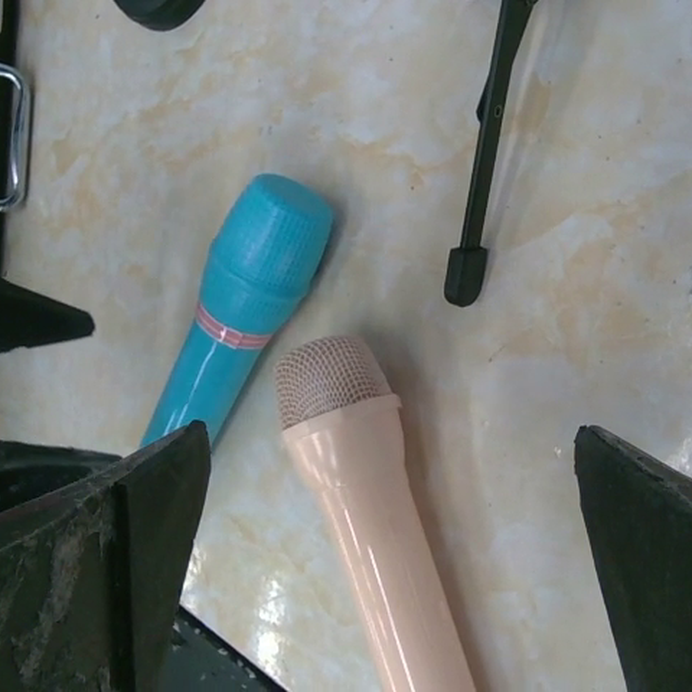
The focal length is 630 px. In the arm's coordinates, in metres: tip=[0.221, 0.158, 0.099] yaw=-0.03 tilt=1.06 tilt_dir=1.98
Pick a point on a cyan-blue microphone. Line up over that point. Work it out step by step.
Cyan-blue microphone: at (270, 244)
Spot straight below the gripper: (547, 416)
Gap right in the image ≈ -0.099 m
Gap up in the image ≈ 0.066 m
Image right, in the arm's axes = (cos(yaw), sin(yaw)) = (cos(-0.03), sin(-0.03)) = (1.000, -0.030)
Image up, in the arm's axes = (-sin(yaw), cos(yaw)) = (0.030, 1.000)
Move = gap right · image right + gap up · image up = -0.099 · (1.000, -0.030) + 0.066 · (0.030, 1.000) = (-0.097, 0.069) m
New position = tip + move = (0.221, 0.158) + (-0.097, 0.069) = (0.124, 0.227) m
Length of the move = √((-0.097)² + 0.069²) = 0.119 m
Lined up before the move (within 0.02 m)? 0.119 ≥ 0.02, so no
